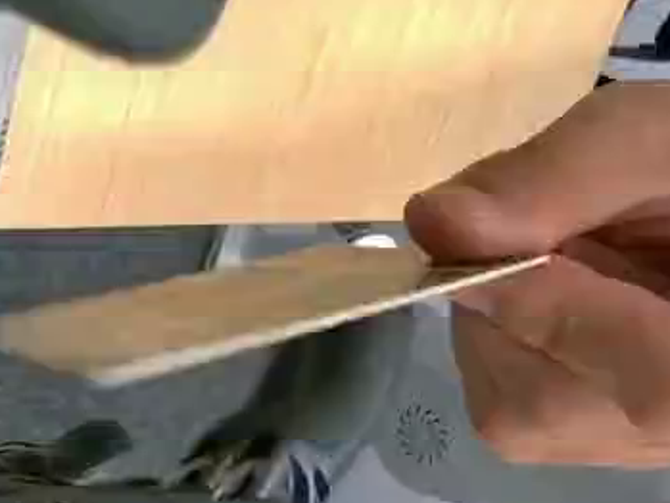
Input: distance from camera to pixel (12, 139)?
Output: 0.278 m
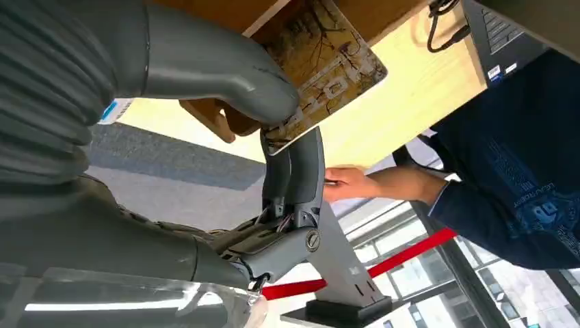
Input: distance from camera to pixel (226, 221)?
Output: 2.594 m
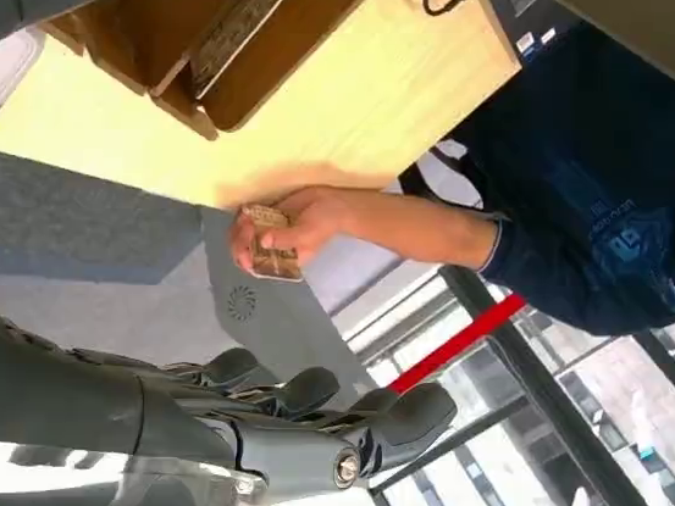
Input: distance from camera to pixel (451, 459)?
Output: 3.474 m
